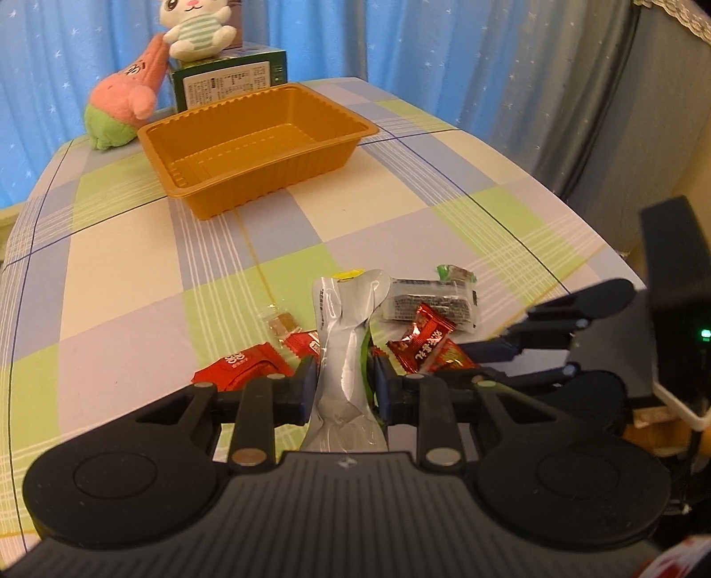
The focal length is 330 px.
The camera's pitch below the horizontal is 51°.
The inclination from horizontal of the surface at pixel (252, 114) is 80°.
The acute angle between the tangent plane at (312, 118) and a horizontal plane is 76°.
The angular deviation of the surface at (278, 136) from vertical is 86°.
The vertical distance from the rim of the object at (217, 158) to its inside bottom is 65 mm.
